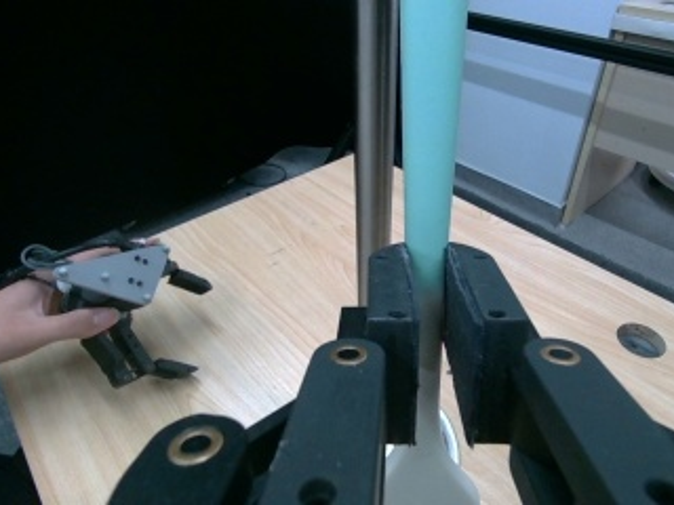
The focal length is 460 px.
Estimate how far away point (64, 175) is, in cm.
139.9
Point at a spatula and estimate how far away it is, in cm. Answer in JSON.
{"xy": [430, 158], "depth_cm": 8.4}
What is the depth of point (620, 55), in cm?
106.6
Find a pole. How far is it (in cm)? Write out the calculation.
Position in the image: (375, 135)
Endpoints: (354, 153), (392, 153)
Size in pixels = 392 - 354 = 38 px
True size ≈ 1.8 cm
Distance from the camera = focal length × true size / size in pixels = 460 × 1.8 / 38 = 21.8 cm
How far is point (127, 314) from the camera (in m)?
0.404
